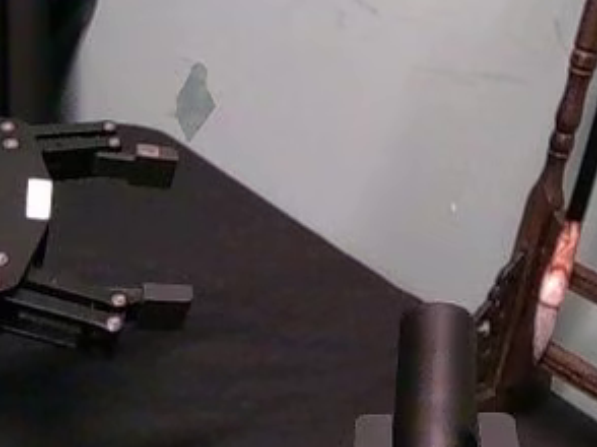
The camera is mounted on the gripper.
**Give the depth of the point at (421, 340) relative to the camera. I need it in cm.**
16.1 cm from the camera.

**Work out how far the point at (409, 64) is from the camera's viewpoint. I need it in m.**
I'd say 0.528 m.

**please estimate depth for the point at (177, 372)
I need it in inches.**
Estimated at 17.6 in.

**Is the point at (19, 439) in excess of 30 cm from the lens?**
yes

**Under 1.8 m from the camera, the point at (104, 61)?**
yes

